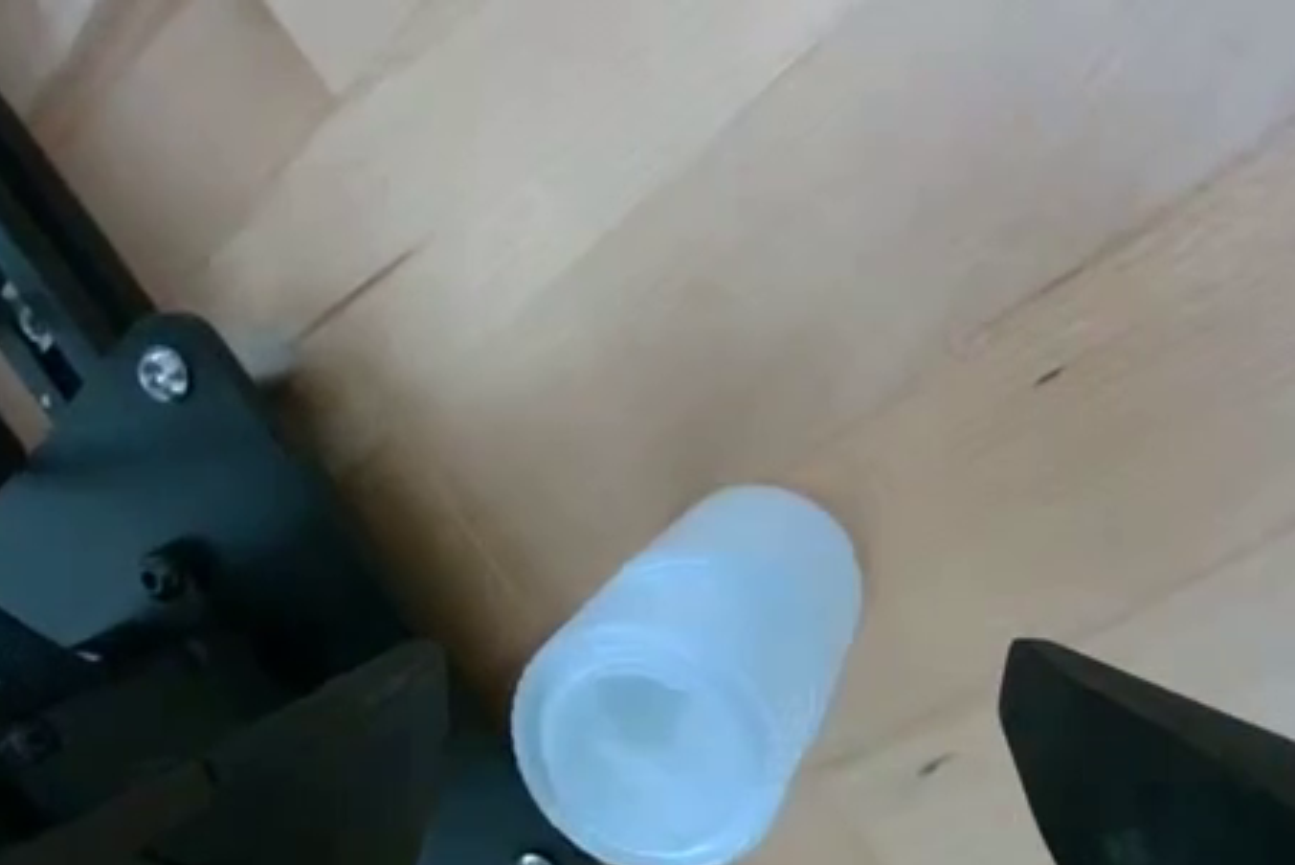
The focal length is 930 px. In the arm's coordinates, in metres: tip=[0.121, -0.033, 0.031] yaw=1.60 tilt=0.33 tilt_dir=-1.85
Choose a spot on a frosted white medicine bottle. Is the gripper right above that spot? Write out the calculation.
Frosted white medicine bottle: pixel (679, 717)
Spot straight below the gripper: (717, 689)
Offset right in the picture ≈ -0.002 m
Offset up in the picture ≈ 0.002 m
Picture right, in the arm's axes = (cos(yaw), sin(yaw)) = (cos(1.60), sin(1.60)) = (-0.029, 1.000)
Picture up, in the arm's axes = (-sin(yaw), cos(yaw)) = (-1.000, -0.029)
Move = offset right × picture right + offset up × picture up = -0.002 × (-0.029, 1.000) + 0.002 × (-1.000, -0.029) = (-0.002, -0.002) m
Target = tip + move = (0.121, -0.033) + (-0.002, -0.002) = (0.119, -0.035) m
Length of the move = √((-0.002)² + (-0.002)²) = 0.003 m
Lined up (within 0.02 m)? 0.003 < 0.02, so yes
